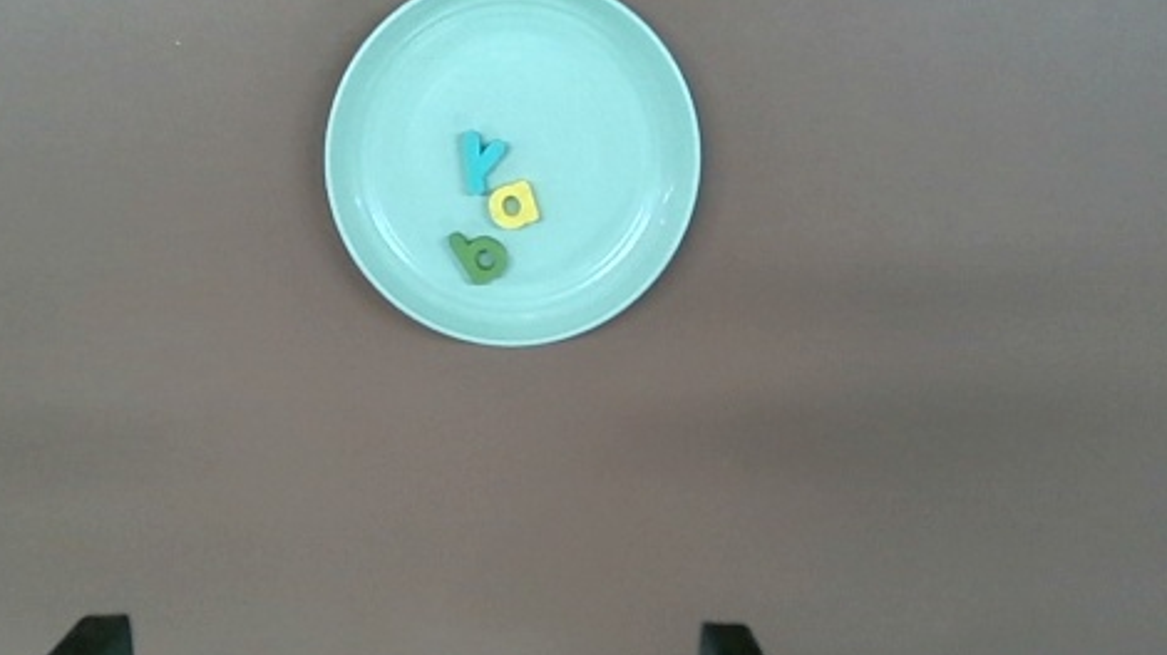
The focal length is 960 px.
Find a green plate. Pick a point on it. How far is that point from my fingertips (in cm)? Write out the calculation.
Where the fingertips would meet: pixel (424, 643), depth ≈ 16.4 cm
Green plate: pixel (527, 60), depth ≈ 51.4 cm
Forward = object depth - fingertip depth = 51.4 - 16.4 = 35.0 cm
Right of the fingertips ≈ 3.2 cm
Down from the fingertips ≈ -18.5 cm
Distance = √(forward² + right² + down²) = √(35.0² + 3.2² + (-18.5)²) = 39.7 cm
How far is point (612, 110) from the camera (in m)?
0.518
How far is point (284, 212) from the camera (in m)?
0.540
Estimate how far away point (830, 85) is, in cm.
52.0
